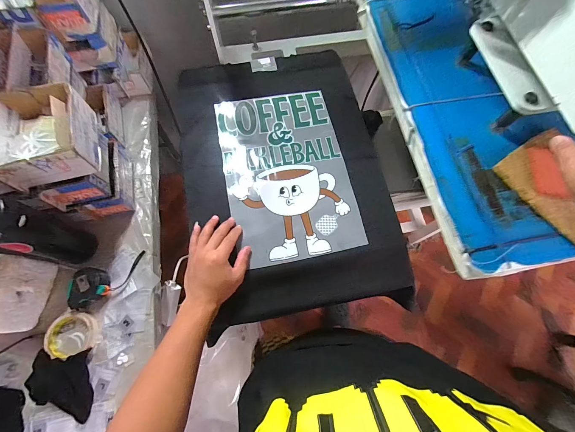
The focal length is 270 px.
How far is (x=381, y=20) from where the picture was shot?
1.779 ft

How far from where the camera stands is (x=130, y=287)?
23.57 inches

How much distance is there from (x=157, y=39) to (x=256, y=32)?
0.300 meters

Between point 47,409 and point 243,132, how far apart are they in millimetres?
678

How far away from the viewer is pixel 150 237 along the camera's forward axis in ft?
2.108

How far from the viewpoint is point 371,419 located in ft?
0.823

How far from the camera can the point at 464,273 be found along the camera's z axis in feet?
1.348

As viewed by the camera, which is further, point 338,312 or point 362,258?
point 338,312

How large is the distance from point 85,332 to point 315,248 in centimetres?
51.3

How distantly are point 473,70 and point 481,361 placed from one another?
1.366m

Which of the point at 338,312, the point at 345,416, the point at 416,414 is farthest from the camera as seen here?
the point at 338,312

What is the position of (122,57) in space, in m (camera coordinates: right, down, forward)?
(-0.460, -0.440, 0.751)

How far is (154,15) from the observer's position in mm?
771

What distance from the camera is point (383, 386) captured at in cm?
28.4

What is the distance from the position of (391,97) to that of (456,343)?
1.154m

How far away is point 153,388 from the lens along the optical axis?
1.089 feet

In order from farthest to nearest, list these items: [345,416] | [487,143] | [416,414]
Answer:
[487,143] → [345,416] → [416,414]

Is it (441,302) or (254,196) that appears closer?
(254,196)

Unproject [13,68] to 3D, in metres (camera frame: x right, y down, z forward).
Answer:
(-0.532, -0.286, 0.524)

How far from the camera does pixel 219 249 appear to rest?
45.0 centimetres

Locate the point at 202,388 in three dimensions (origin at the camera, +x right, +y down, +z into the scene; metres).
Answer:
(-0.289, 0.589, 0.922)

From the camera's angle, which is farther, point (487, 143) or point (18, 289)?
point (18, 289)

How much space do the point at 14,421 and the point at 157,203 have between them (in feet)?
1.630
